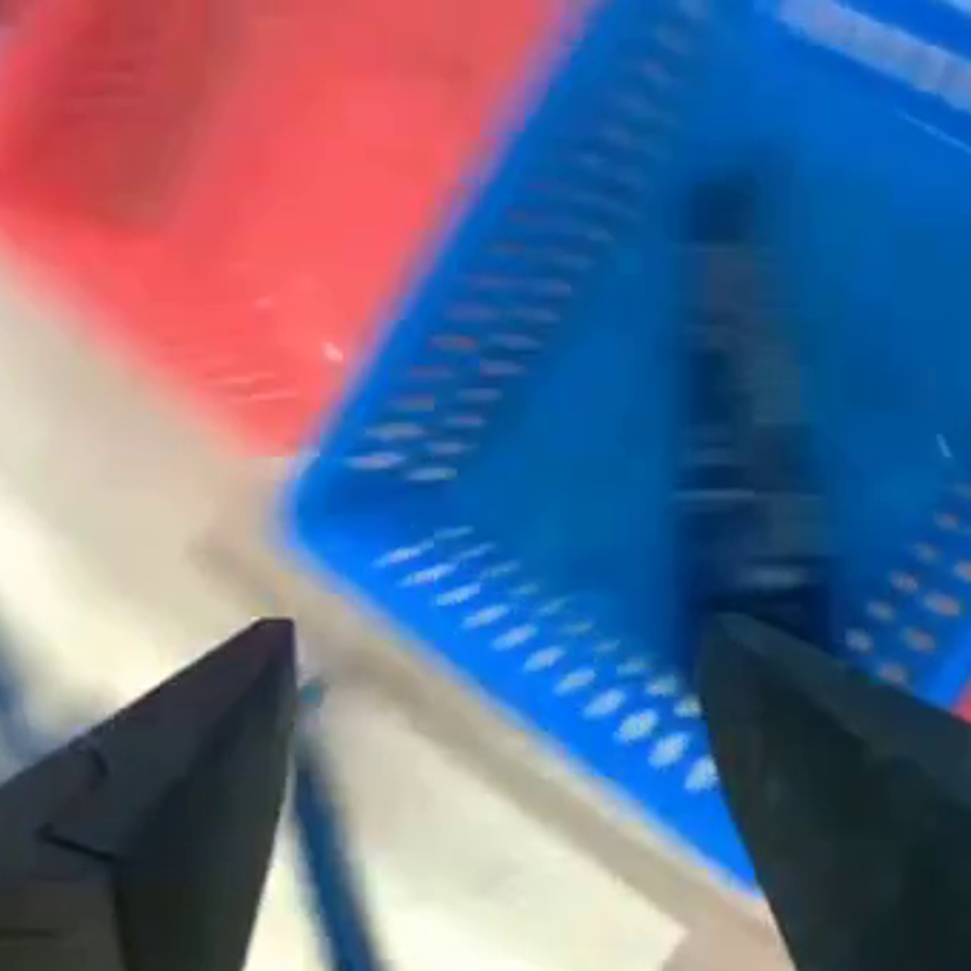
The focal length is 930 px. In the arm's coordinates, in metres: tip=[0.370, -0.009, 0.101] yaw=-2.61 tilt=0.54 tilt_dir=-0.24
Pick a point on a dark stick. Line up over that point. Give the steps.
Dark stick: at (746, 429)
Spot straight below the gripper: (665, 596)
Error right in the image ≈ 0.019 m
Error up in the image ≈ 0.035 m
Image right, in the arm's axes = (cos(yaw), sin(yaw)) = (cos(-2.61), sin(-2.61)) = (-0.862, -0.507)
Image up, in the arm's axes = (-sin(yaw), cos(yaw)) = (0.507, -0.862)
Move = error right × image right + error up × image up = 0.019 × (-0.862, -0.507) + 0.035 × (0.507, -0.862) = (0.001, -0.040) m
Target = tip + move = (0.370, -0.009) + (0.001, -0.040) = (0.371, -0.049) m
Length of the move = √(0.001² + (-0.040)²) = 0.040 m
Lined up already (within 0.02 m)? 0.040 ≥ 0.02, so no
